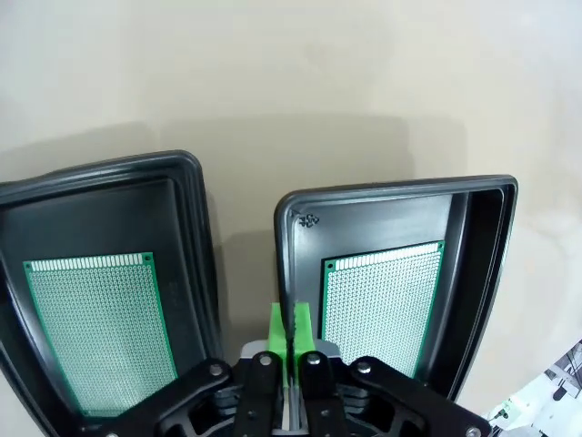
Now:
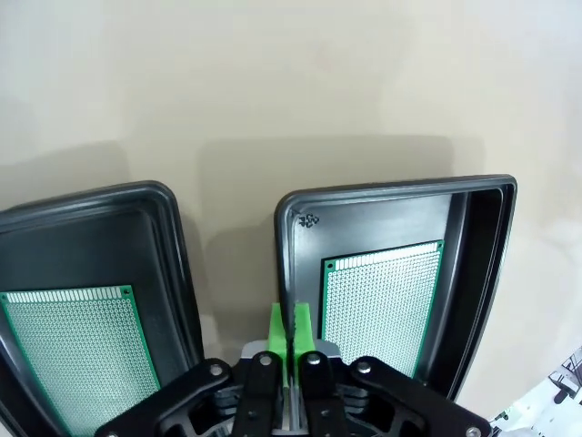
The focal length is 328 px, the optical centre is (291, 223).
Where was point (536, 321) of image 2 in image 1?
[531, 311]
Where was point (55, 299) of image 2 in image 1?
[77, 266]
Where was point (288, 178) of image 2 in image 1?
[296, 158]
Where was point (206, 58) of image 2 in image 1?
[227, 52]
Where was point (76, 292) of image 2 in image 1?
[99, 259]
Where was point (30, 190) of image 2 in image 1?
[62, 163]
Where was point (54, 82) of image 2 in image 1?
[90, 67]
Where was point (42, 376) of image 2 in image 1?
[57, 346]
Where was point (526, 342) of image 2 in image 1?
[522, 332]
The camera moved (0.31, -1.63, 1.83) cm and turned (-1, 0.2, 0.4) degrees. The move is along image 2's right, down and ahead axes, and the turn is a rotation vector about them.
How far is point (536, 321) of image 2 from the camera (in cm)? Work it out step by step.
Same point in image 1: (531, 311)
Lens distortion: too large to triangulate
Depth ~ 28.6 cm
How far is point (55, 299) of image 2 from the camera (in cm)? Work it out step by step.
Same point in image 1: (77, 266)
Lens distortion: too large to triangulate
Depth ~ 12.8 cm
